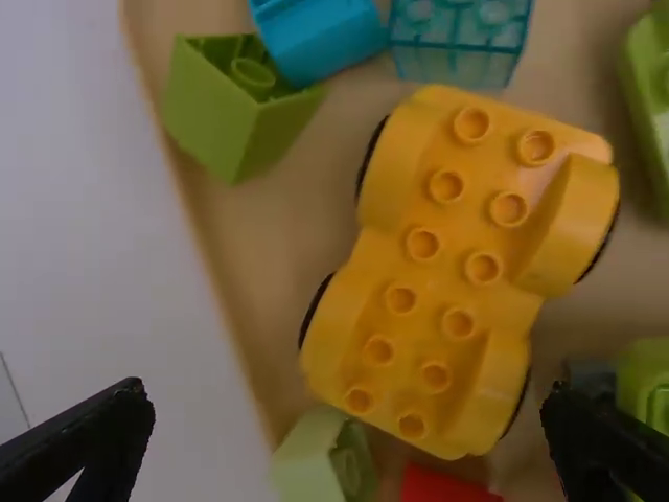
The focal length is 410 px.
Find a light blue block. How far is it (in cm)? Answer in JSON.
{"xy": [465, 44], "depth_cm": 10.0}
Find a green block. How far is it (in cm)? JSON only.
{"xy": [231, 112], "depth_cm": 11.5}
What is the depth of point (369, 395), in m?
0.117
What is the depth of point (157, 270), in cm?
16.4
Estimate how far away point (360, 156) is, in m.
0.135
